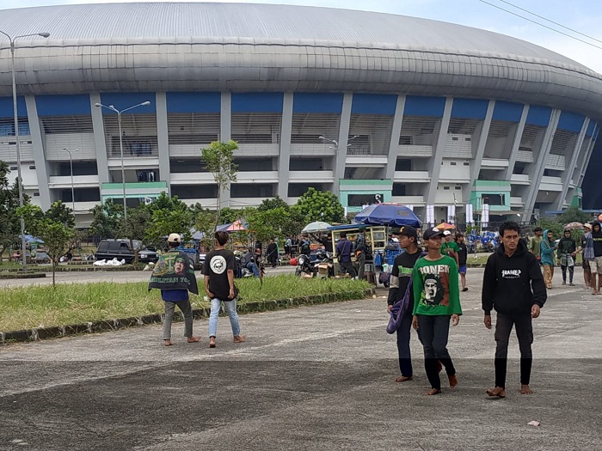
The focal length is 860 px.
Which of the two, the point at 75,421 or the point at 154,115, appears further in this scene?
the point at 154,115

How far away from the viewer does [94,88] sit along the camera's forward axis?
62.0m

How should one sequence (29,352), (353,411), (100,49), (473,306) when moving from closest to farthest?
(353,411)
(29,352)
(473,306)
(100,49)

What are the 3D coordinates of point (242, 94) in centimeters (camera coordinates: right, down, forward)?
(-431, -970, 6384)

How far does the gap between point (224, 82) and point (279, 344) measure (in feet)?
172

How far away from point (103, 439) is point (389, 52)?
195ft

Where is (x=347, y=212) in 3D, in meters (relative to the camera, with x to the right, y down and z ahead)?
(3.60, -0.99, 66.06)

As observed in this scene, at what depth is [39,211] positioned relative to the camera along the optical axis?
115ft

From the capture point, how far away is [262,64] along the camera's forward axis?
60719 mm

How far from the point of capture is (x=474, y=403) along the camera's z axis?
6883 millimetres

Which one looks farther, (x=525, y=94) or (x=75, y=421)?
(x=525, y=94)

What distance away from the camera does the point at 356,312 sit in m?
15.6

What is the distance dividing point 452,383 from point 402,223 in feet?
55.3

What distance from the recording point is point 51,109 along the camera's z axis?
63.7 metres

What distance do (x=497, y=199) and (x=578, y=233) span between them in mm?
33118

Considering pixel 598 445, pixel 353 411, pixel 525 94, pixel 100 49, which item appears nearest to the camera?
pixel 598 445

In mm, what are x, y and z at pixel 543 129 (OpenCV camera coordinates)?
(21535, -8538, 76250)

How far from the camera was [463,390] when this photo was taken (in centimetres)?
747

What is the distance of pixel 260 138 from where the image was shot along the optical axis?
67.9 metres

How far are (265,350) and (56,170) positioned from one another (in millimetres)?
61369

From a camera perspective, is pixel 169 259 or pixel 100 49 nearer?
pixel 169 259

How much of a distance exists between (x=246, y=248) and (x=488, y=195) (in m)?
49.9

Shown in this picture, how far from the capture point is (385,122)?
6938 centimetres
